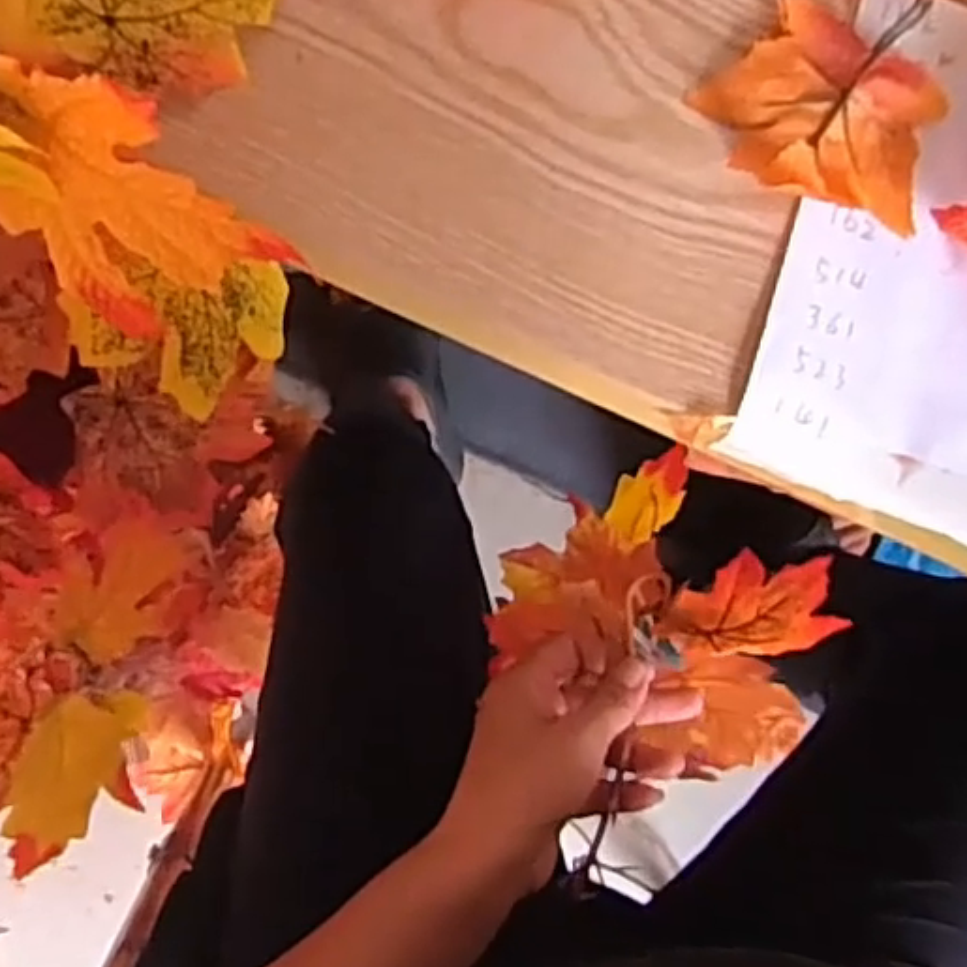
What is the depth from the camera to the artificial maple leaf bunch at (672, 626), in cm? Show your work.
Edges: (524, 546), (773, 762)
Real size across the view ≈ 16.2 cm
Size in the image = √((773 − 524)² + (762 − 546)²) = 330 px
Focal length ≈ 1080 px
Depth = focal length × real size ÷ size in the image = 1080 × 16.2 ÷ 330 = 53.0 cm
